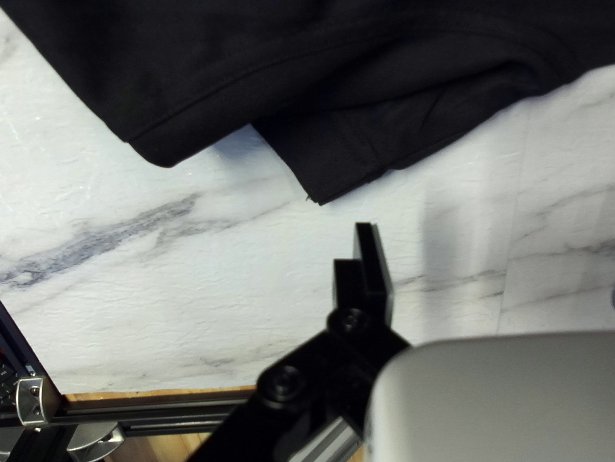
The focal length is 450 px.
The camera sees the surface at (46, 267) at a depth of 11 inches.
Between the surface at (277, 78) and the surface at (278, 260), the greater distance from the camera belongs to the surface at (278, 260).
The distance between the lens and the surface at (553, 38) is 8 inches.
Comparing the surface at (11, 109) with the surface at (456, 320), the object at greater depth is the surface at (456, 320).
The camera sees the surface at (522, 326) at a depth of 12 inches.
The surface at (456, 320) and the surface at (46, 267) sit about 10 inches from each other.
